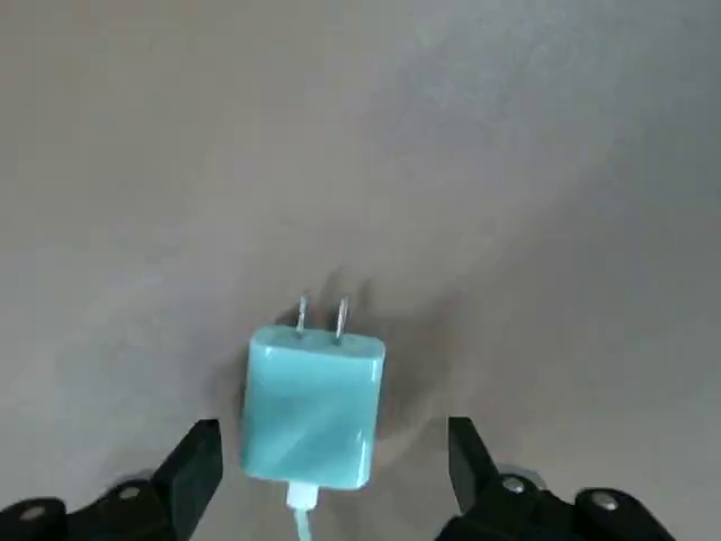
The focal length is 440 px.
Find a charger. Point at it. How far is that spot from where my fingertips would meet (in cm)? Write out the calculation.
Where the fingertips would meet: pixel (338, 425), depth ≈ 15.6 cm
Charger: pixel (313, 378), depth ≈ 12.8 cm
Ahead = object depth - fingertip depth = 12.8 - 15.6 = -2.8 cm
Right of the fingertips ≈ -0.6 cm
Down from the fingertips ≈ -2.3 cm
Total distance = √(ahead² + right² + down²) = √((-2.8)² + (-0.6)² + (-2.3)²) = 3.7 cm
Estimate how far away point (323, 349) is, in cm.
13.2
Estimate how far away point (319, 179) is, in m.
0.150
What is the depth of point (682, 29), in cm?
14.1
